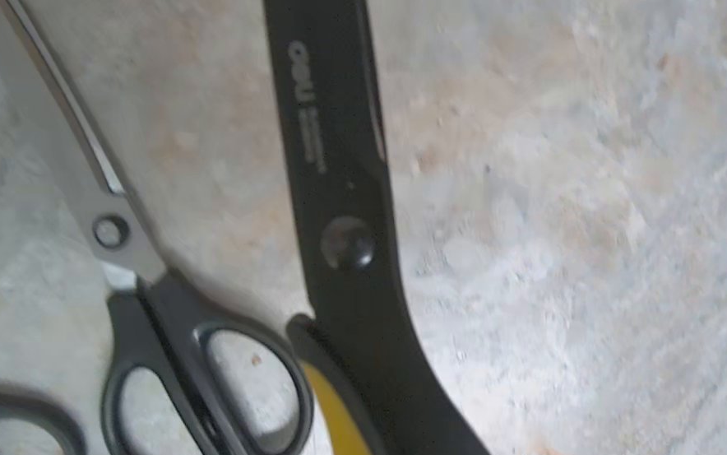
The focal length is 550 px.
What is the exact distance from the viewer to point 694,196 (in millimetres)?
197

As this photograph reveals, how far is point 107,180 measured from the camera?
0.178 meters

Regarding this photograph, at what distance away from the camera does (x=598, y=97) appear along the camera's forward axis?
0.189 m

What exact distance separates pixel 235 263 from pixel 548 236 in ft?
0.351

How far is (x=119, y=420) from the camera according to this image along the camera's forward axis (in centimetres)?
18.8

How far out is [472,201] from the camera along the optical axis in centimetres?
18.9

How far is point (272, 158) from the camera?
0.596 ft

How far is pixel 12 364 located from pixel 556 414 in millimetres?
185

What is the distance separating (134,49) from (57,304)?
2.93 inches

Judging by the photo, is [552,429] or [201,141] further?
[552,429]

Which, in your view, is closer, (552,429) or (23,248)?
(23,248)

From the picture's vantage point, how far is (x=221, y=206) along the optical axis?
7.17 inches

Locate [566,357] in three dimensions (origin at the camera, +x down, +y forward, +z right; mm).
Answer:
(47, 200, 78)

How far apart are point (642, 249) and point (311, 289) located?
6.41 inches

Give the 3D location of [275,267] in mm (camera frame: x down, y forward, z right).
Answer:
(13, 186, -28)

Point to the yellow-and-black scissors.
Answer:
(349, 235)

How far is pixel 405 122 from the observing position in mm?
184
